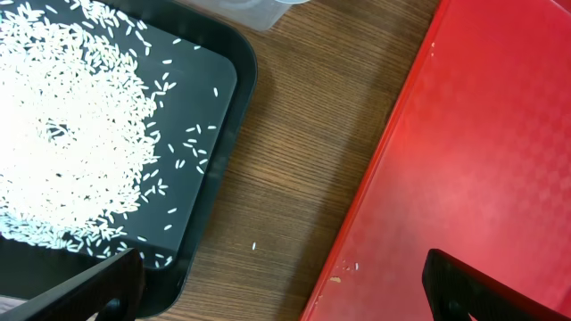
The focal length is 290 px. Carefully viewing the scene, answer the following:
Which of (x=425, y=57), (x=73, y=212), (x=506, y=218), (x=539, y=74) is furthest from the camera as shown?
(x=506, y=218)

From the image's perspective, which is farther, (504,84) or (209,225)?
(504,84)

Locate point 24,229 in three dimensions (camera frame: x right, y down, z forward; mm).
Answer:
(-174, 45, 190)

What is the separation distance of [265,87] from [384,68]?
0.309ft

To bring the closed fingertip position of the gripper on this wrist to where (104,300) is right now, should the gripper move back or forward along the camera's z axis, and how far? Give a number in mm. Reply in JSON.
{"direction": "back", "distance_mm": 20}

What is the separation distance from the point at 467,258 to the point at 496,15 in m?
0.213

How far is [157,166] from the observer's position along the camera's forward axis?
0.200m

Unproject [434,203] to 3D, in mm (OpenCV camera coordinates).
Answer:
(129, 37, 252)

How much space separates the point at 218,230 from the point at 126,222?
6.4cm

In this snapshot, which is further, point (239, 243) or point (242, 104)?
point (239, 243)

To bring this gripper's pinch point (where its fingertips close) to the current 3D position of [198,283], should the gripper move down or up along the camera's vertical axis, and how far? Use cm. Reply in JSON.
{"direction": "down", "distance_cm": 6.1}

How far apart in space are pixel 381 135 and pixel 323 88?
2.42 inches

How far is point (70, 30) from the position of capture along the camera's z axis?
0.576ft

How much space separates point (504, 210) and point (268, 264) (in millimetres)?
226

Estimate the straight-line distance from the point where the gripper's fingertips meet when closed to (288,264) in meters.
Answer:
0.151

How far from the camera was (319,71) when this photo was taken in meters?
0.213

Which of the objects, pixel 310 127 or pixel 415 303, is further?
pixel 415 303

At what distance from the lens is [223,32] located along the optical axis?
0.166 m

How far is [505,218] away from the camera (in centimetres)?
27.2

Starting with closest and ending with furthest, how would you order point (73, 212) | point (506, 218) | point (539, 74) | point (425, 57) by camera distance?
point (73, 212)
point (425, 57)
point (539, 74)
point (506, 218)

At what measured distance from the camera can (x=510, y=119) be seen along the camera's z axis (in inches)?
9.90

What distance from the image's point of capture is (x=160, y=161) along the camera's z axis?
0.200 meters

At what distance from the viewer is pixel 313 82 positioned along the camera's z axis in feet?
0.702

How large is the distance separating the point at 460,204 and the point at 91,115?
0.300 meters

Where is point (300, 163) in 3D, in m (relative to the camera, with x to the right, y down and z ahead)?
(0.010, 0.001, 0.223)

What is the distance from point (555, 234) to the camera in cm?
28.9

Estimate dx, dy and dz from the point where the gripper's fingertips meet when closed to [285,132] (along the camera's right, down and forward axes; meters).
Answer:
(0.000, -0.056, 0.122)
